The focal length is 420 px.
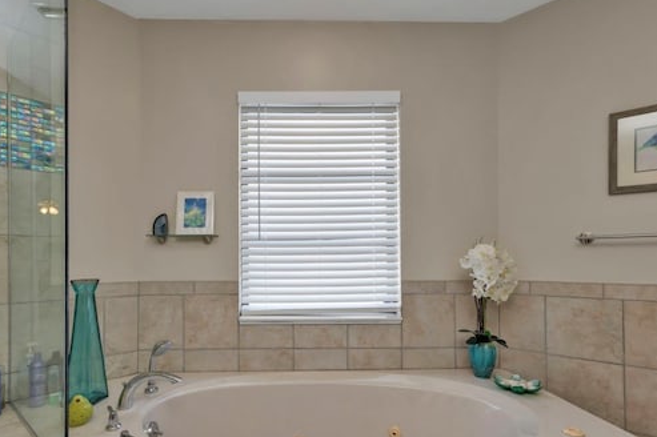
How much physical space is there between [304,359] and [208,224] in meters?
0.84

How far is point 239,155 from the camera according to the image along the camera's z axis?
84.2 inches

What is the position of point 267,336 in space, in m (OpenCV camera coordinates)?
(-0.32, 0.61, 2.10)

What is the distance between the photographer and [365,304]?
85.3 inches

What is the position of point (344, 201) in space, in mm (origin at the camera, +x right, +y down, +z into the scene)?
(78, -84, 2197)

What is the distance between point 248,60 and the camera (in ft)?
7.12

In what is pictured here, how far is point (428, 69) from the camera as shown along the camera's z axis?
2.27 m

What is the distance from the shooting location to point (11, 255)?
143 cm

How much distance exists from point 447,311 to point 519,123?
102cm

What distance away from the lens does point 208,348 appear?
2.06 metres

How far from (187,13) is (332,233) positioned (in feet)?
4.36

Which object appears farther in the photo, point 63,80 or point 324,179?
point 324,179

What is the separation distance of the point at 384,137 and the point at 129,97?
1.32m

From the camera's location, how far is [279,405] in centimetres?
192

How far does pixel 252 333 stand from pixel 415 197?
3.60 feet

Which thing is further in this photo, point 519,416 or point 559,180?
point 559,180

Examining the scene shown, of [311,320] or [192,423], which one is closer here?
[192,423]

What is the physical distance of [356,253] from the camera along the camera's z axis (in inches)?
86.1

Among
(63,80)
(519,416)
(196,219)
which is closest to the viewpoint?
(63,80)

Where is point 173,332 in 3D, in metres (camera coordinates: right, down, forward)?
(-0.79, 0.58, 2.04)

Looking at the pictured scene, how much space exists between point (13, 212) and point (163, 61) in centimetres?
109

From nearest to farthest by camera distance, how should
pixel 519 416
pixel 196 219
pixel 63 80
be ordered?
1. pixel 63 80
2. pixel 519 416
3. pixel 196 219

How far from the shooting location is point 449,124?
7.43ft
